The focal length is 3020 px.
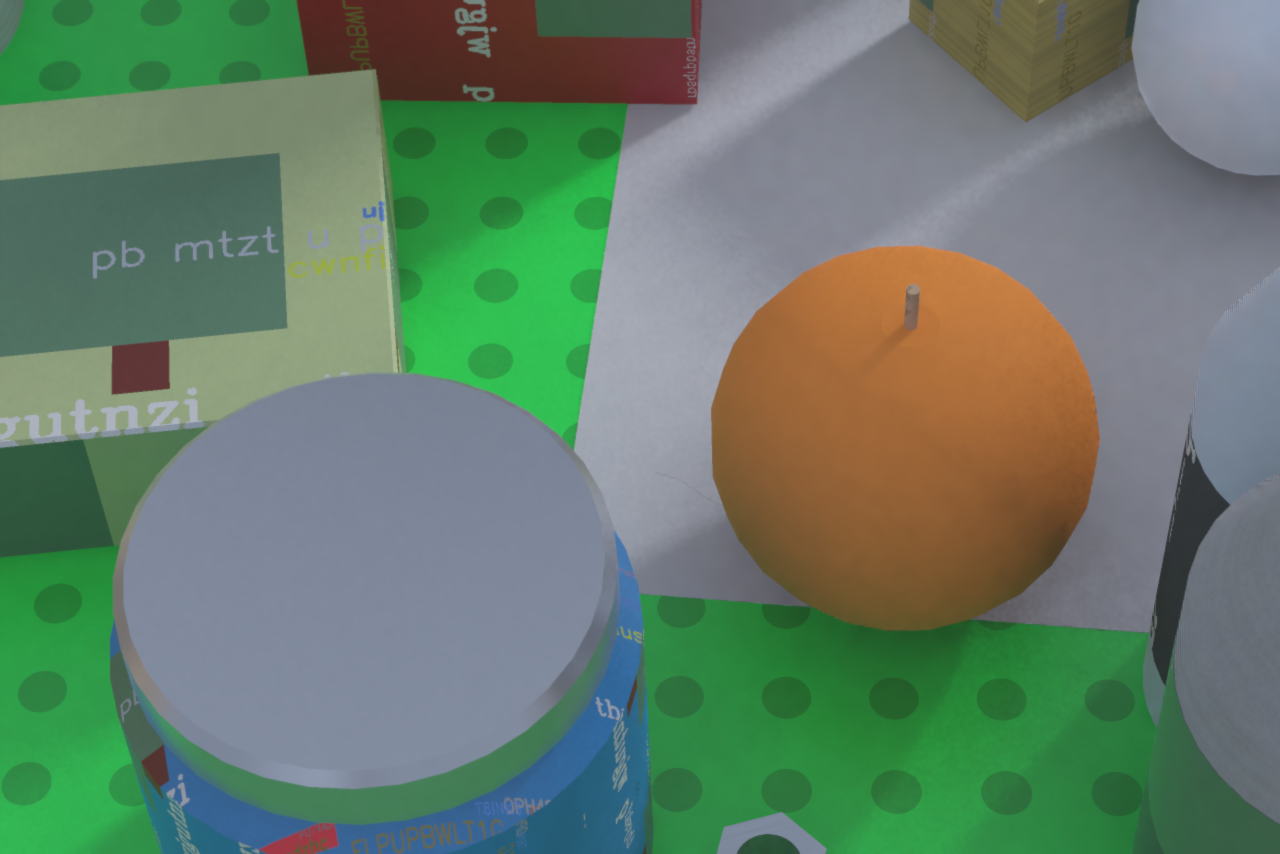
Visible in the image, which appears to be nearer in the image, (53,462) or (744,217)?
(53,462)

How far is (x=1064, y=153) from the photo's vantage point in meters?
0.665

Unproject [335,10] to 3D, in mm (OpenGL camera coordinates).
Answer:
(-66, 91, -658)

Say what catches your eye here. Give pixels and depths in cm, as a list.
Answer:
- jar [382, 633]: 47.9 cm

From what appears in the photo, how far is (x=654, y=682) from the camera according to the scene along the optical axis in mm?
585

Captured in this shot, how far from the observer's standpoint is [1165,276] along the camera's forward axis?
25.32 inches

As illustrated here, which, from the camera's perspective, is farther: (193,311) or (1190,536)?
(193,311)

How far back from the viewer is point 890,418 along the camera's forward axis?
54.1 cm

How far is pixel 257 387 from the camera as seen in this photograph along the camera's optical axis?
585mm

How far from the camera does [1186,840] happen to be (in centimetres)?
48.3

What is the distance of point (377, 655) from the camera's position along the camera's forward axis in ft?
1.562

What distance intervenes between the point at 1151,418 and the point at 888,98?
10.4 cm

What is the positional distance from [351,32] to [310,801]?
243 mm

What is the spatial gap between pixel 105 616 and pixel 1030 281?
206 millimetres

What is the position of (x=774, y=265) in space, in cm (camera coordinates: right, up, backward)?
(2.9, 3.5, -64.8)

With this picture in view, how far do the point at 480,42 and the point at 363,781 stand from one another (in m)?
0.244

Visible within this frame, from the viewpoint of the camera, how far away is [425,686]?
1.549 ft
